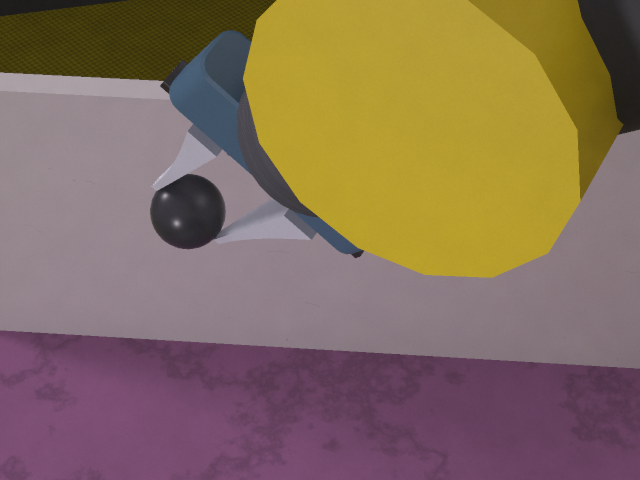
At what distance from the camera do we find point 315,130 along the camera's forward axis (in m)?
0.346

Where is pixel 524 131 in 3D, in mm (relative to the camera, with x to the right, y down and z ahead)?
(54, -29, 307)

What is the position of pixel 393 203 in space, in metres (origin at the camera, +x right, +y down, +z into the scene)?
(0.022, -0.011, 0.350)

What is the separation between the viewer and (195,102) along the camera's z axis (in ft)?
1.577

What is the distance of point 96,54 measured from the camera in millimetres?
2505

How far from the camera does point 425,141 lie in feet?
1.073

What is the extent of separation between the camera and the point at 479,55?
0.980 feet

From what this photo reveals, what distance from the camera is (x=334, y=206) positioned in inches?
14.32

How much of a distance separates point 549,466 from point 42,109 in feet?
1.515

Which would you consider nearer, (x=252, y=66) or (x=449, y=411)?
(x=252, y=66)

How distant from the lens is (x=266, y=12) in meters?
0.325

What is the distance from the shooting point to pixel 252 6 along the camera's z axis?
8.656 feet

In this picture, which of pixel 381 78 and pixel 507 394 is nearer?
pixel 381 78

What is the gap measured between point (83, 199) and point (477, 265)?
562mm

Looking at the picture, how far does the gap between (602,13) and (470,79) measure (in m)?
0.039

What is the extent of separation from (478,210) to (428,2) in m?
0.067

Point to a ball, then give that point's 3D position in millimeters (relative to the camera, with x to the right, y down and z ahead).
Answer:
(188, 212), at (-67, -14, 595)

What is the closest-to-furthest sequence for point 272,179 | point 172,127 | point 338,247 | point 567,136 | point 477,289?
1. point 567,136
2. point 272,179
3. point 338,247
4. point 172,127
5. point 477,289
